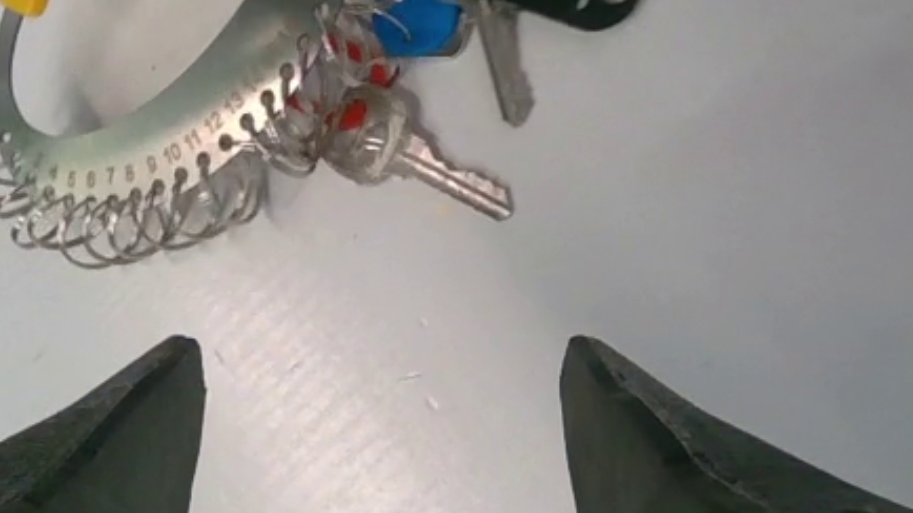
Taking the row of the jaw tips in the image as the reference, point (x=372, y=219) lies above it.
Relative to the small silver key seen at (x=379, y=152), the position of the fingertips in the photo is lower.
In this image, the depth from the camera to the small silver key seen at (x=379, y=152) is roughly 23 cm.
